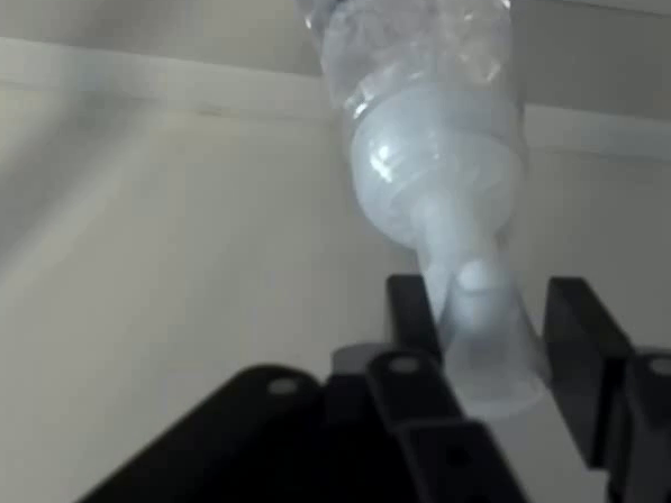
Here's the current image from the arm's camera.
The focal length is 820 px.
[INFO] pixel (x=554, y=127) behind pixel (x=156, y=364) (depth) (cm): 11.4
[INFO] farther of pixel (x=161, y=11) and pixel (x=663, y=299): pixel (x=161, y=11)
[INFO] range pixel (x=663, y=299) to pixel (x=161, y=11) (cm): 24.3
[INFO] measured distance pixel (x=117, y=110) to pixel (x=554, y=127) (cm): 19.1
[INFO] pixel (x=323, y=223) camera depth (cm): 31.4
